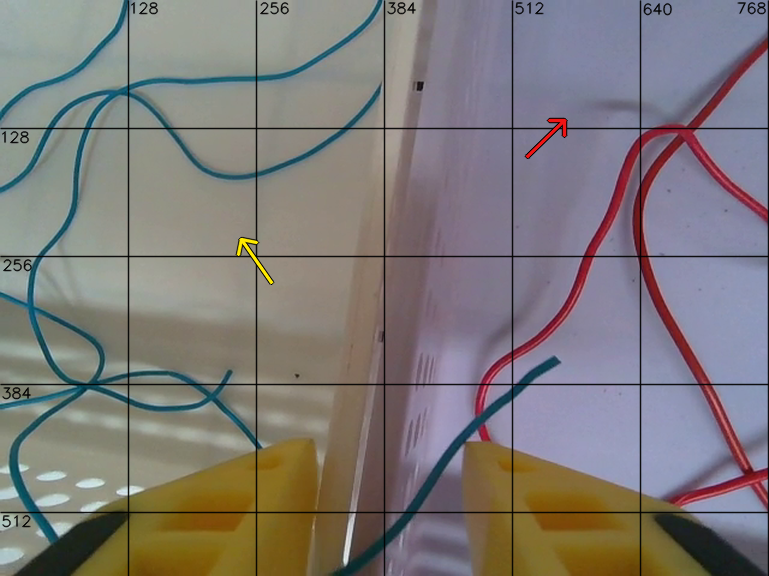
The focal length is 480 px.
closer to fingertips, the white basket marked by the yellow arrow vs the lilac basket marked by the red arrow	The white basket
